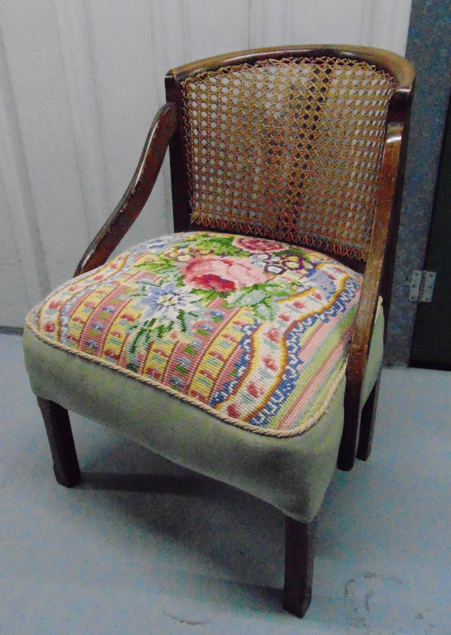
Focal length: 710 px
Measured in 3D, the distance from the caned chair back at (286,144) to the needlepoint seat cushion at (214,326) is 18.7 inches.
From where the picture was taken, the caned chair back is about 51.8 inches away.
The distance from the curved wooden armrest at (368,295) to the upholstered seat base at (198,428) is 12.2 inches.
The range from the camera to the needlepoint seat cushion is 39.5 inches.
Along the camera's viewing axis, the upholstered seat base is 38.5 inches out.
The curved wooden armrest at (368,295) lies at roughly 40.2 inches from the camera.
